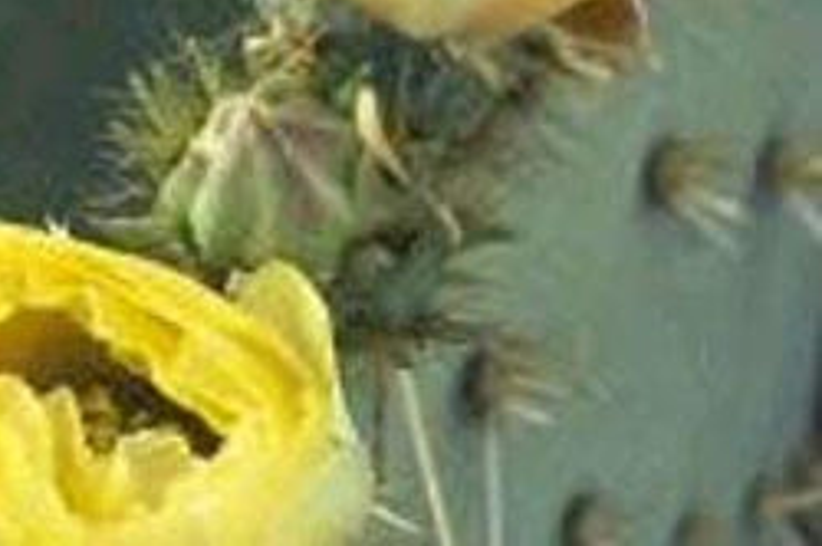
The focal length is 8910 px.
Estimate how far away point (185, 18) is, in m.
0.978
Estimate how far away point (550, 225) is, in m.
0.855
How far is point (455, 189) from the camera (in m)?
0.791
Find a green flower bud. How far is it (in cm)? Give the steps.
Position in the image: (274, 185)
Edge pixels: (159, 192), (389, 185)
Size in pixels = √((389 - 159)² + (192 - 185)²) = 230 px
True size ≈ 2.0 cm
Depth = focal length · true size / size in pixels = 8910 · 2.0 / 230 = 77.5 cm
